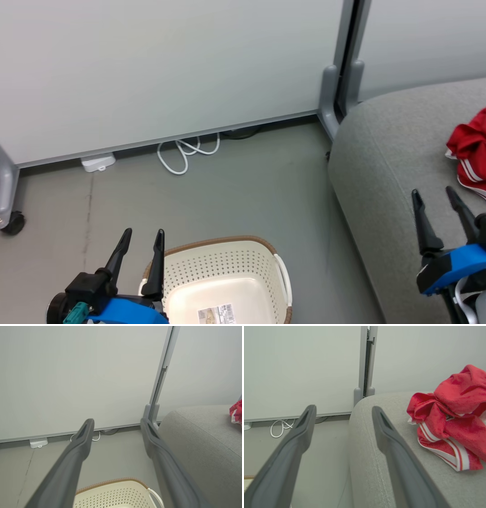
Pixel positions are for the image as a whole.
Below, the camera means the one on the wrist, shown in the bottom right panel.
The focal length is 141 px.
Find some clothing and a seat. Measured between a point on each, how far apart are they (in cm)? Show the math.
Clothing: at (461, 429), depth ≈ 22.0 cm
Seat: at (369, 461), depth ≈ 30.4 cm
Offset in the image plane ≈ 16.0 cm
Depth offset = 30.4 - 22.0 = 8.4 cm
Total distance = sqrt(offset in the image plane^2 + depth offset^2) = sqrt(16.0^2 + 8.4^2) = 18.1 cm
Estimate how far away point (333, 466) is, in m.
0.653
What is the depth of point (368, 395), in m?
0.820
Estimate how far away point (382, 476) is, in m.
0.260
